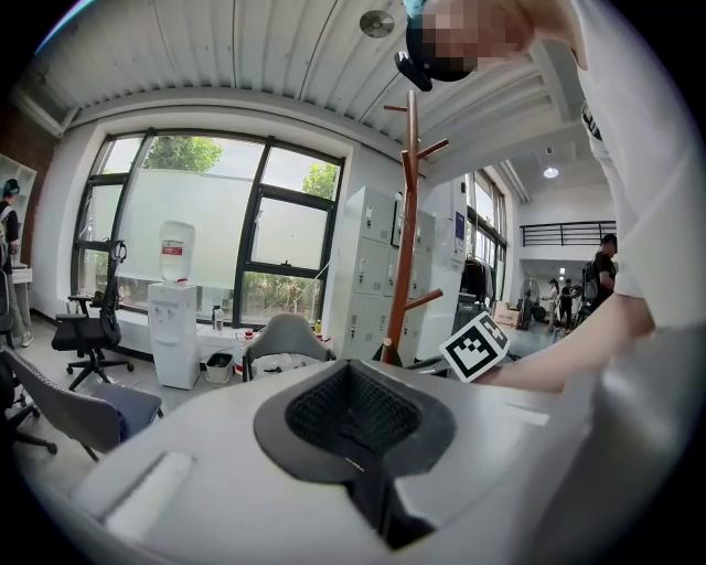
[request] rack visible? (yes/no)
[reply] Yes
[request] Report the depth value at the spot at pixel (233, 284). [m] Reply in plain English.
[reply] Somewhere near 1.6 m.
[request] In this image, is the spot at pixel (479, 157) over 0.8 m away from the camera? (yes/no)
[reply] Yes
